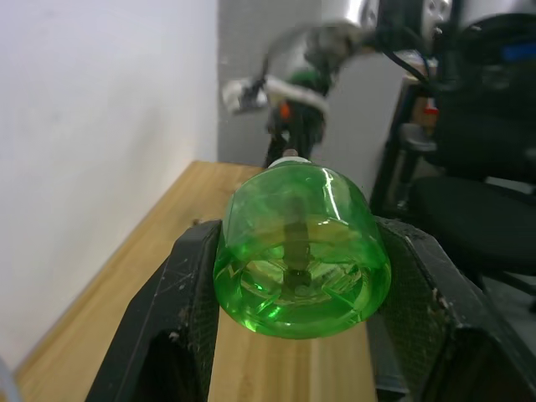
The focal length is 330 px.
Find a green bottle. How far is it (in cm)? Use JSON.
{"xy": [302, 270], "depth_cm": 7.9}
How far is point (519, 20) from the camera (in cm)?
24.3
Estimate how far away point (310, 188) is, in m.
0.083
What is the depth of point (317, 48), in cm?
31.0
